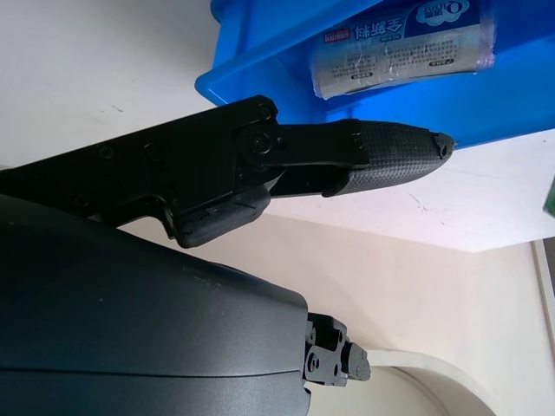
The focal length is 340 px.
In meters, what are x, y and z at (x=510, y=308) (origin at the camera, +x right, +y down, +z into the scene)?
(0.717, 0.316, 1.074)

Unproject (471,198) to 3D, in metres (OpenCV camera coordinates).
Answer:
(0.278, -0.016, 0.505)

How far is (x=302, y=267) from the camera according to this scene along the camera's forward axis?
0.97m

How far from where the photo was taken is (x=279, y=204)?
60.0cm

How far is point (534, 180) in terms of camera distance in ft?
1.44

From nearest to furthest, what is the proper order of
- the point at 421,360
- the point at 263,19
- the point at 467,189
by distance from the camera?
1. the point at 263,19
2. the point at 467,189
3. the point at 421,360

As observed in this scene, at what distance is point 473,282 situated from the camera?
1.07 meters

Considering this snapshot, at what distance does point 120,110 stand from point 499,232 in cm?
65.2

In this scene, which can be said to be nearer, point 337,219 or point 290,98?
point 290,98

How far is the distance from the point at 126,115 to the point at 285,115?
0.629ft

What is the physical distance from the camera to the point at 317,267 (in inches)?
38.81

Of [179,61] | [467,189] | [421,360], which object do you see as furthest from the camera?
[421,360]

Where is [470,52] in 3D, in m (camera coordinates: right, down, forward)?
(0.113, -0.095, 0.205)

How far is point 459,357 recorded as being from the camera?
98.8 centimetres

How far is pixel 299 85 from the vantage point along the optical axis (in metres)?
0.31

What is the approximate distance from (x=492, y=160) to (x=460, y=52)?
9.63 inches

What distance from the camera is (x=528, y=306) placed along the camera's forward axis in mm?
1089

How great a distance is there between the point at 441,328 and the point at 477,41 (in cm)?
98.6

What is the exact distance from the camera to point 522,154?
0.38 metres

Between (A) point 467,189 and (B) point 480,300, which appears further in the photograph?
(B) point 480,300

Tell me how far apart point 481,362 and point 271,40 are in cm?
114.8

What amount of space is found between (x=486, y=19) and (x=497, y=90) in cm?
7.3
